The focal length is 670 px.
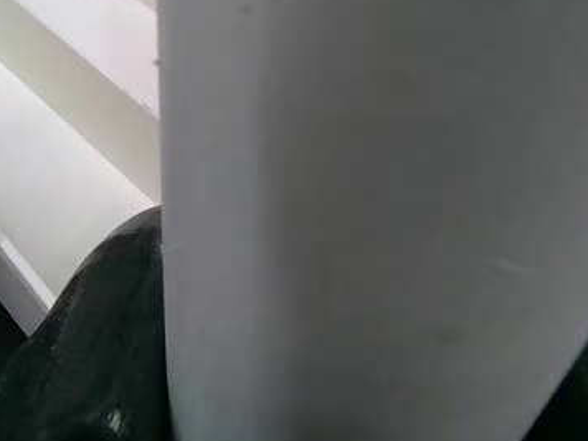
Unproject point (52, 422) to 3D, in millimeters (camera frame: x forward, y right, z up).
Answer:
(56, -20, -17)

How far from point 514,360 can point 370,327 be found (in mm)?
13

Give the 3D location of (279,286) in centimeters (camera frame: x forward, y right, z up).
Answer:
(5.3, -0.1, -0.5)

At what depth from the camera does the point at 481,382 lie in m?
0.057

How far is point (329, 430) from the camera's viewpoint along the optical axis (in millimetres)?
58

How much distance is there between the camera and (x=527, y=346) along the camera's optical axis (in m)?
0.057

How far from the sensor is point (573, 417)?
0.198 ft

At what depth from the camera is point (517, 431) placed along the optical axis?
6.3cm

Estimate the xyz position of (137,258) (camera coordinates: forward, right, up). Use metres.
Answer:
(0.069, -0.016, -0.004)

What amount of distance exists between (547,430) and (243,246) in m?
0.032

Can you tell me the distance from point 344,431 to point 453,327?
1.3cm

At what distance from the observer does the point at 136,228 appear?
7.6cm

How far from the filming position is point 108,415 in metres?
0.056

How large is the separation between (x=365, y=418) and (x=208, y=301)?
0.016 m

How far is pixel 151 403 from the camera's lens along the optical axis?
61mm

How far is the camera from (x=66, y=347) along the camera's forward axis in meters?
0.061

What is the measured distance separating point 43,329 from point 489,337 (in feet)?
0.134
